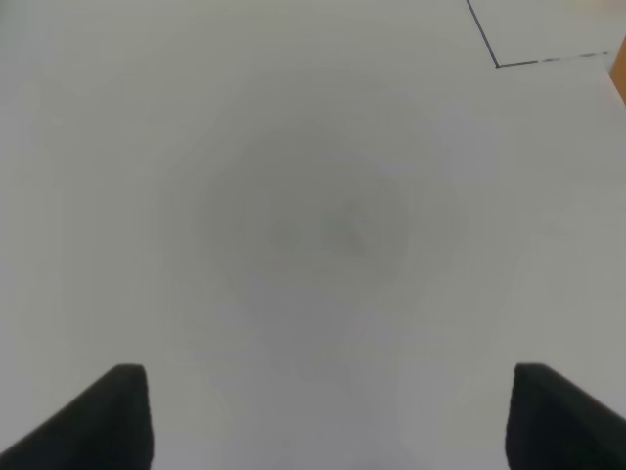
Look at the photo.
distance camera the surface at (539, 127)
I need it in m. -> 0.313m.
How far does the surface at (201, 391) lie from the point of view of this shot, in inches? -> 9.4in.
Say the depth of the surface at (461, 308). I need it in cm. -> 25.7cm.
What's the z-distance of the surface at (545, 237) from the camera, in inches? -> 10.8in.
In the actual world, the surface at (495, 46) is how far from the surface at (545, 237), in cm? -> 13.3cm.
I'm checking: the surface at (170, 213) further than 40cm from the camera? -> No.
